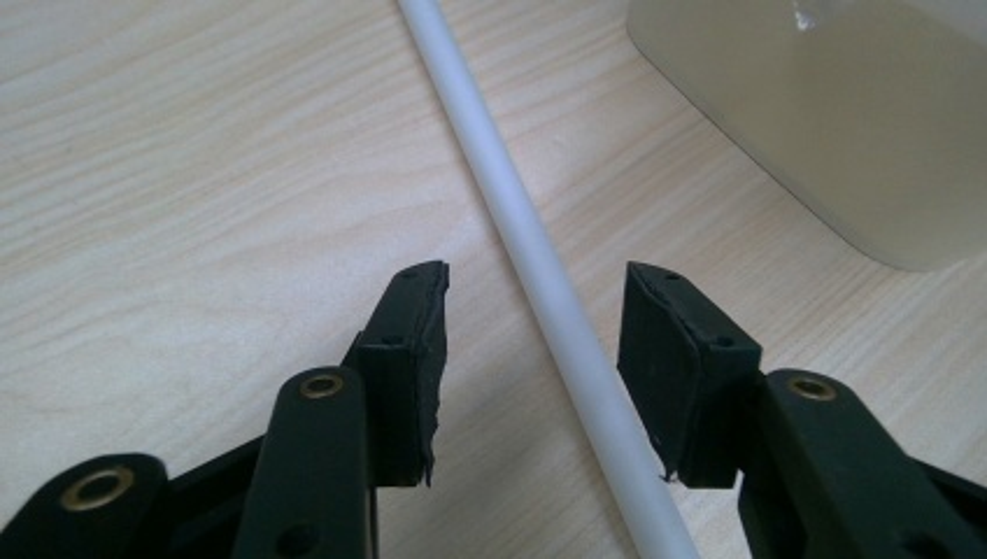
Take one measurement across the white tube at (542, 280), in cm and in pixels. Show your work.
True size: about 1.2 cm
Edges: (523, 289), (564, 271)
Apparent size = sqrt((564 - 523)^2 + (289 - 271)^2) = 45 px
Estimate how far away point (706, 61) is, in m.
0.161
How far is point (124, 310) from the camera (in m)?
0.129
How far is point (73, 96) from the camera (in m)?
0.157
